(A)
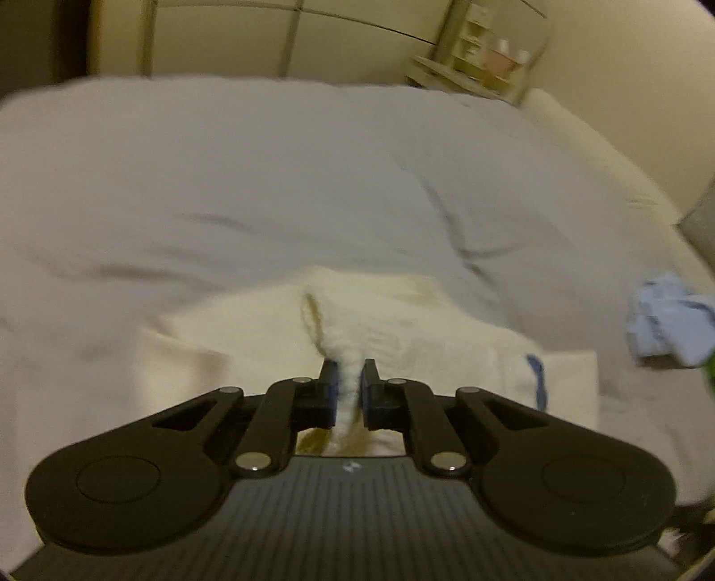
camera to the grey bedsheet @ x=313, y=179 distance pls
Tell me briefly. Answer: Depth: 0.482 meters.
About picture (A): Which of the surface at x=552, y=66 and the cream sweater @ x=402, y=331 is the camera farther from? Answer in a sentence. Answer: That's the surface at x=552, y=66.
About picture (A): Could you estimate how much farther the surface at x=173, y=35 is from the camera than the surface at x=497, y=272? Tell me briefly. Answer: 0.549 meters.
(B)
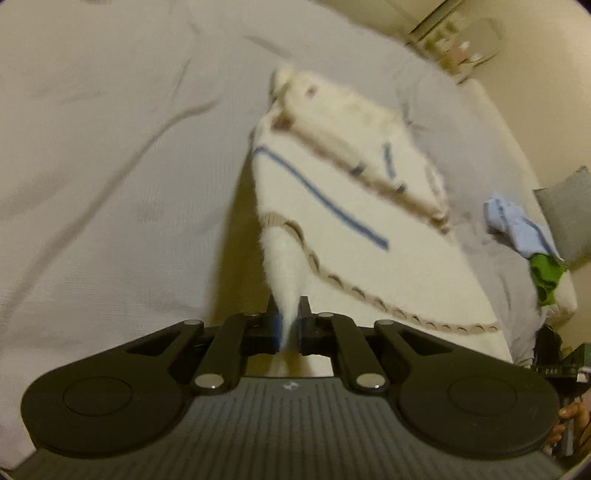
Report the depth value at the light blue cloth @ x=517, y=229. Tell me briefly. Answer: Looks like 0.710 meters.
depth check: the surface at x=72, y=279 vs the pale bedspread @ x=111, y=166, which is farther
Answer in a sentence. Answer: It's the pale bedspread @ x=111, y=166.
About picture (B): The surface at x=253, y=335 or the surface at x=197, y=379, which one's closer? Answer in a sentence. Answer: That would be the surface at x=197, y=379.
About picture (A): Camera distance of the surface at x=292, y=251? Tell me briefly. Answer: About 0.380 meters from the camera.
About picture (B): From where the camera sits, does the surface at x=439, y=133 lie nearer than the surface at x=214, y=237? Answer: no
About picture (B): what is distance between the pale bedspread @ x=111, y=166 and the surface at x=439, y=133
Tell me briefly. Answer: Around 0.816 meters, point to point.
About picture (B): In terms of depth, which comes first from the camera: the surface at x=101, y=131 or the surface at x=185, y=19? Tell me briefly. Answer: Going with the surface at x=101, y=131.
